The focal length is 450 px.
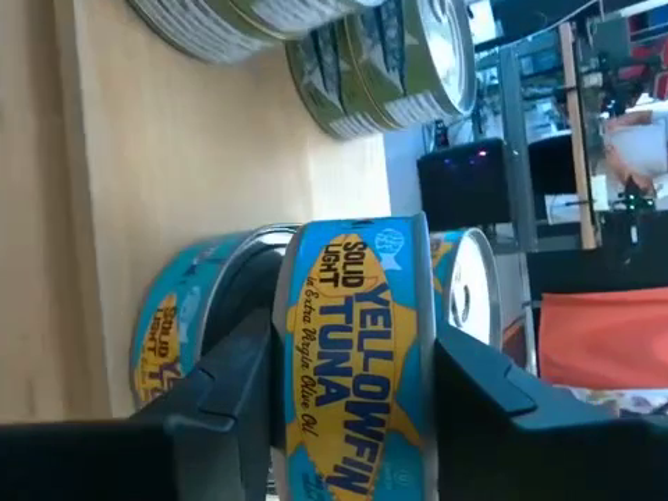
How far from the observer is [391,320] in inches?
3.32

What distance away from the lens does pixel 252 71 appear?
189 mm

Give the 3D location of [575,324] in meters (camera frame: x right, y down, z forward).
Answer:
(2.125, 0.658, 4.109)

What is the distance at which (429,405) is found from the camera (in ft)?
0.270

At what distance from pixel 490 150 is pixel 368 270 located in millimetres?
2631

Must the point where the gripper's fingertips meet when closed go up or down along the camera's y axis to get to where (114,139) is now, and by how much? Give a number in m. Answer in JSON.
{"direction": "up", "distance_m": 0.052}

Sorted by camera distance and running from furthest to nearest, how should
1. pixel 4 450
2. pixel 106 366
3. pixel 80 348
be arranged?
pixel 80 348, pixel 106 366, pixel 4 450

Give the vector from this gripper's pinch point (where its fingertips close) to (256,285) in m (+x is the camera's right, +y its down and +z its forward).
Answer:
(-0.026, -0.008, 0.022)

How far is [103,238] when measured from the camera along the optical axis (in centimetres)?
12.7

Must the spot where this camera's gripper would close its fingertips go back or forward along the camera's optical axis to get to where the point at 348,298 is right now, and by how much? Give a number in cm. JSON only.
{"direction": "back", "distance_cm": 2.3}

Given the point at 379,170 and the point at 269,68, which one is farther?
the point at 379,170

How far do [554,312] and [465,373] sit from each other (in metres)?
4.598

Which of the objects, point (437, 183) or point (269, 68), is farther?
point (437, 183)

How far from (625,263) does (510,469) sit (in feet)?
10.358

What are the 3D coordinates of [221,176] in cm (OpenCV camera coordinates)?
(-4.2, -2.8, 16.8)

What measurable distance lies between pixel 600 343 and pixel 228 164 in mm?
4558

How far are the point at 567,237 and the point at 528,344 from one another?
6.522 feet

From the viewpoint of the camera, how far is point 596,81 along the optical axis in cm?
274.7

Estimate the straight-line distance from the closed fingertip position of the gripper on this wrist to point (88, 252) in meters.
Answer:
0.079

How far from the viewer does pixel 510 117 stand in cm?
263.7

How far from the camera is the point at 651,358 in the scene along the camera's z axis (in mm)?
3823

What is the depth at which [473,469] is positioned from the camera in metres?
0.072

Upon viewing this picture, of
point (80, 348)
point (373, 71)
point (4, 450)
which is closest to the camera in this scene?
point (4, 450)

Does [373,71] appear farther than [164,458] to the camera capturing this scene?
Yes

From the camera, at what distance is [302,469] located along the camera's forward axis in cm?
8.4

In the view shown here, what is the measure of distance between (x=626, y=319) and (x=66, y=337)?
4.570m

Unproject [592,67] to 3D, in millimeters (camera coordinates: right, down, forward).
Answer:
(1532, -1091, 2772)
